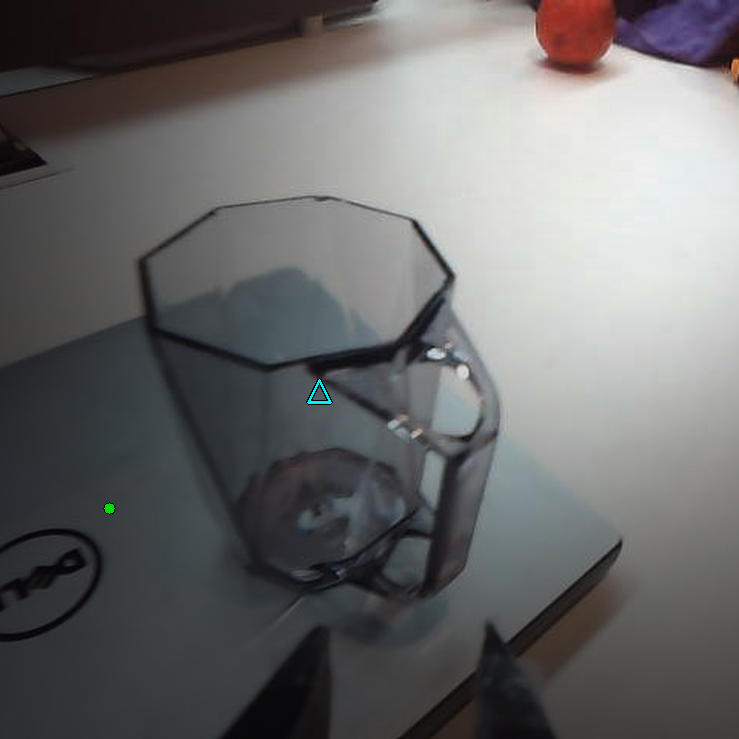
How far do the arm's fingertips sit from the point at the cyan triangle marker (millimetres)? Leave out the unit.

79

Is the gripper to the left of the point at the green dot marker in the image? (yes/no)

no

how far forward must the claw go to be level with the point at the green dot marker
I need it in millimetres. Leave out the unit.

125

